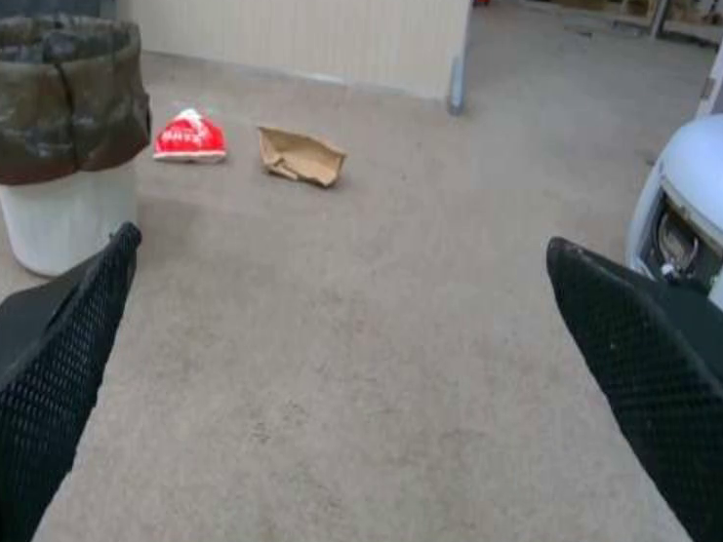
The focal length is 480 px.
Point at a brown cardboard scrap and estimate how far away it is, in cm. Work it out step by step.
Location: (302, 156)
Opposite edges: (260, 147), (342, 168)
Apparent size = sqrt((342 - 260)**2 + (168 - 147)**2) = 85 px
Actual size ~ 18.5 cm
Depth = focal length * actual size / apparent size = 480 * 18.5 / 85 = 104.5 cm
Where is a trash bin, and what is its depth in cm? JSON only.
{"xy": [61, 136], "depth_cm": 62.8}
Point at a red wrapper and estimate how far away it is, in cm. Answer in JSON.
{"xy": [188, 136], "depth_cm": 106.7}
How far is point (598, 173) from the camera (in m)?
1.227
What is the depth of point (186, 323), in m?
0.671
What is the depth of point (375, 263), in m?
0.820
